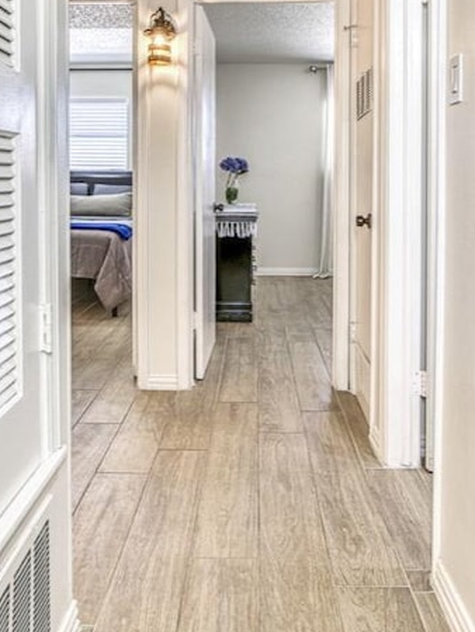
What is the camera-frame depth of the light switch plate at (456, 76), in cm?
167.2
